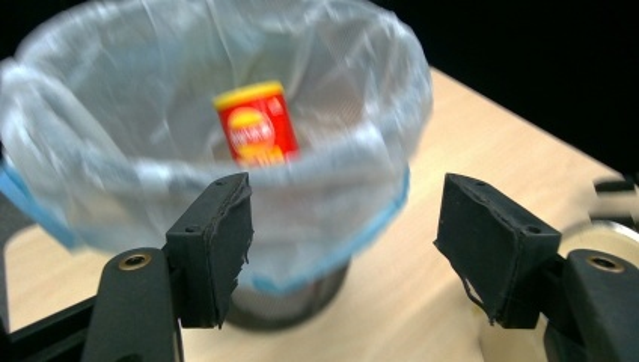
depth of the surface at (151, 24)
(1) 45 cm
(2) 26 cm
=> (2)
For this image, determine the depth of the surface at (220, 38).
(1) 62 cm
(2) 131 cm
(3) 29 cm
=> (3)
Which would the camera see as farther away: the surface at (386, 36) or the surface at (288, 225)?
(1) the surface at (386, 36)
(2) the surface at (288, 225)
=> (1)
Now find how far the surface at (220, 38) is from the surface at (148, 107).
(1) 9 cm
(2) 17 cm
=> (1)
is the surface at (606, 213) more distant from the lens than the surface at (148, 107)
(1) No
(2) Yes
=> (2)
